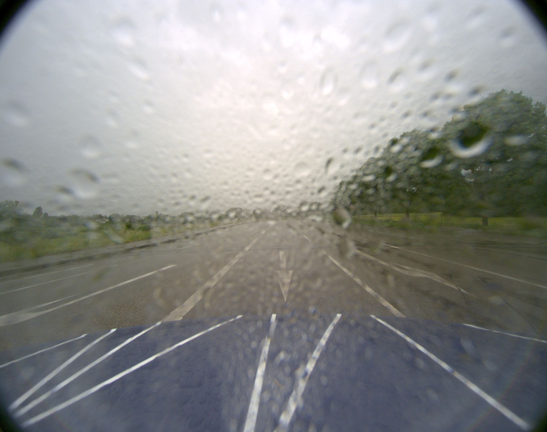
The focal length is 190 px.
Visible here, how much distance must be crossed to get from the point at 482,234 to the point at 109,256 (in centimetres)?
2270

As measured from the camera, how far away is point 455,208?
5376 cm

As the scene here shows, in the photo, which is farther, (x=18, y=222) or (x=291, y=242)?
(x=18, y=222)

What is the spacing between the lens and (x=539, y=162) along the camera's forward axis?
13130 millimetres

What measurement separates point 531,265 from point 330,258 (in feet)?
18.9

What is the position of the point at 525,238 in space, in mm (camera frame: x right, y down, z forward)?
(14297, 1173, 10963)

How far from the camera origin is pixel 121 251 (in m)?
10.9

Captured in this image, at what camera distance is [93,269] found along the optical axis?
722 cm

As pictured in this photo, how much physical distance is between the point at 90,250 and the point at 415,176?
30.4 meters

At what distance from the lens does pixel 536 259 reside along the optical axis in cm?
642

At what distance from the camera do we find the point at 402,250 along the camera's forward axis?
8122mm

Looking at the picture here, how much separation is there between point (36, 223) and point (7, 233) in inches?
123

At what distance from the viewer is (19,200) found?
2915 centimetres

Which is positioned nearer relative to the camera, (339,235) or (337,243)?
(337,243)

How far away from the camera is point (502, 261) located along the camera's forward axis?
6.21m

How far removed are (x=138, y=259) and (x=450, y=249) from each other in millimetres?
13866

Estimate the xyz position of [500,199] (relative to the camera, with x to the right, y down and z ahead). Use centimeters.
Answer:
(4903, -411, 4162)

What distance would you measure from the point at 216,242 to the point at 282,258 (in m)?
7.57

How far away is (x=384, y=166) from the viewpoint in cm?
2509

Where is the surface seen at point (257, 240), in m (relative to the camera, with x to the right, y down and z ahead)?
(-1.15, 1.54, 13.12)

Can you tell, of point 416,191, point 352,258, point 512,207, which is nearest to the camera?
point 352,258

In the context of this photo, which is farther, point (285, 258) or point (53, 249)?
point (53, 249)

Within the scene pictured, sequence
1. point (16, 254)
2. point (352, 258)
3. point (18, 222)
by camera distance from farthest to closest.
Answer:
point (18, 222) > point (16, 254) > point (352, 258)
